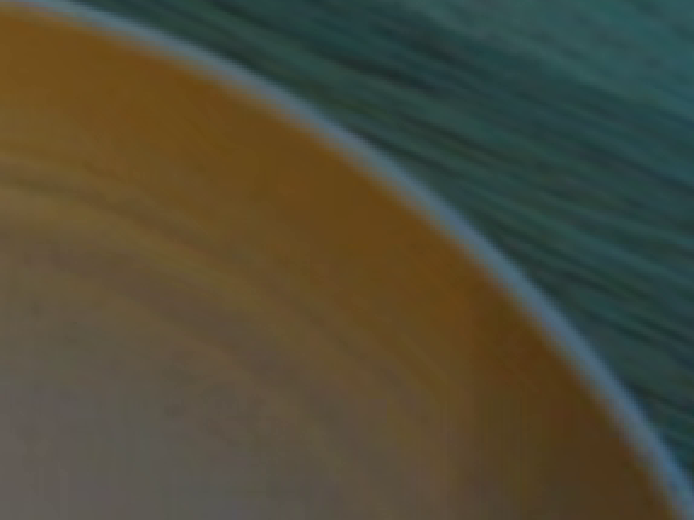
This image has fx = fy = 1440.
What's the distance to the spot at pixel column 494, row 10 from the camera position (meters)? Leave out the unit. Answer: 0.155
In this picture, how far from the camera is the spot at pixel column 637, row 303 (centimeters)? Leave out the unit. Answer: 15.3
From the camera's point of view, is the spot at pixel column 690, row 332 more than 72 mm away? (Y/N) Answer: Y.
